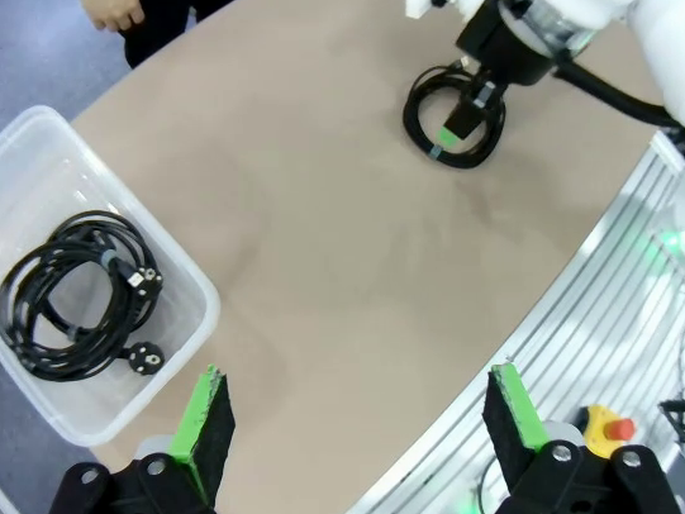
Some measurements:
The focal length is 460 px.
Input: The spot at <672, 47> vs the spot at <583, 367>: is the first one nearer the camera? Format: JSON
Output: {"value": true}
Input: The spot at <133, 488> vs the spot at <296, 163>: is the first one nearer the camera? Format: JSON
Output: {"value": true}
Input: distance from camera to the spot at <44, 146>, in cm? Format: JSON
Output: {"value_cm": 45.3}
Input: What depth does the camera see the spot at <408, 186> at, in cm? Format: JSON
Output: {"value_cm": 56.5}
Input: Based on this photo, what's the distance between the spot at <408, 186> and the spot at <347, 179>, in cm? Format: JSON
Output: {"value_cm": 7.7}
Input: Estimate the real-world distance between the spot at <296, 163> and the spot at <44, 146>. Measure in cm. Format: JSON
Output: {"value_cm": 31.3}
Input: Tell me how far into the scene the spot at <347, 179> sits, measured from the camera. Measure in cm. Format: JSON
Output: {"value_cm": 55.7}
